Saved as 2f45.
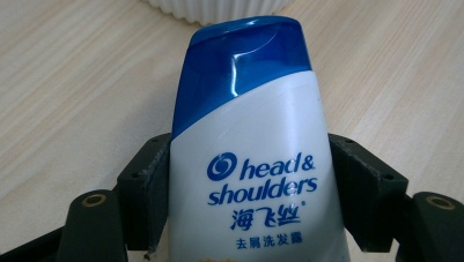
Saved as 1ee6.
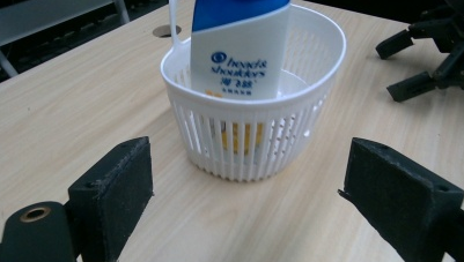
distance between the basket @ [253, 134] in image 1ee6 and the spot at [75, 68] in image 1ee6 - 31.4 cm
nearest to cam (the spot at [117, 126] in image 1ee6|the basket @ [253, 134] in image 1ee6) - the basket @ [253, 134] in image 1ee6
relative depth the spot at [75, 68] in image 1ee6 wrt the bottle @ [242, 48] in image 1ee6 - 21.5 cm
